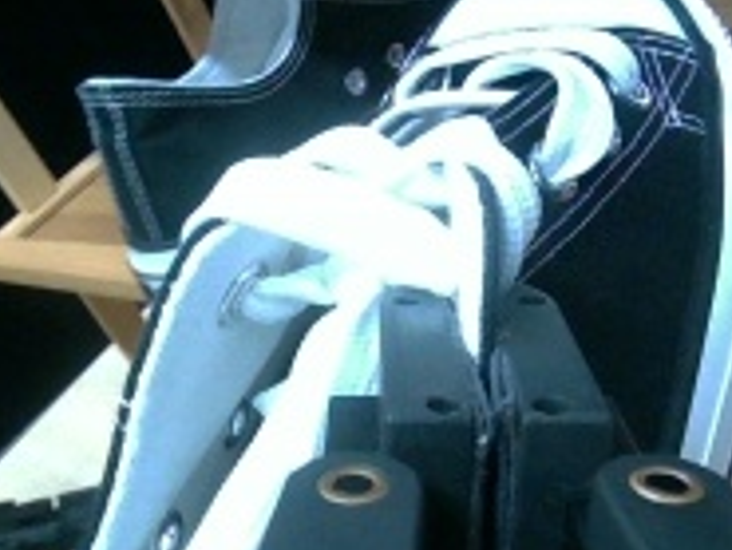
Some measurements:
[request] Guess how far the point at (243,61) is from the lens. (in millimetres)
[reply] About 304 millimetres.
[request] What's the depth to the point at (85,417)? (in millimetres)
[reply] 611 millimetres or so.
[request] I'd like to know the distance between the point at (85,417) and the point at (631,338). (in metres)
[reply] approx 0.540 metres
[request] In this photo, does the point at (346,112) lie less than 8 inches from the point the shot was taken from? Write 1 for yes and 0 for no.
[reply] 0
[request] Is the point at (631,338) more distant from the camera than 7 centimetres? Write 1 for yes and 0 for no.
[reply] 1
